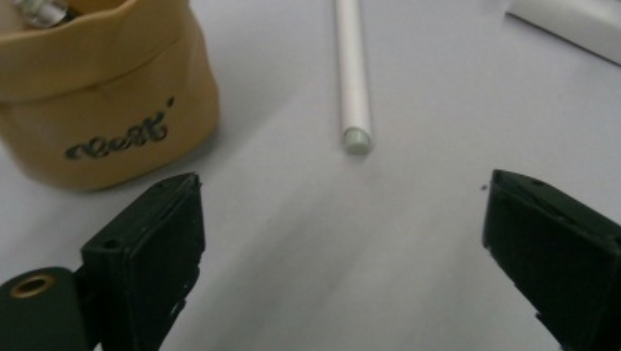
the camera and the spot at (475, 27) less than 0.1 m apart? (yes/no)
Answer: No
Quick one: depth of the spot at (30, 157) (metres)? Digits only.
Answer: 0.114
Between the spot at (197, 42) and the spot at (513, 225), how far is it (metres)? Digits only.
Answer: 0.110
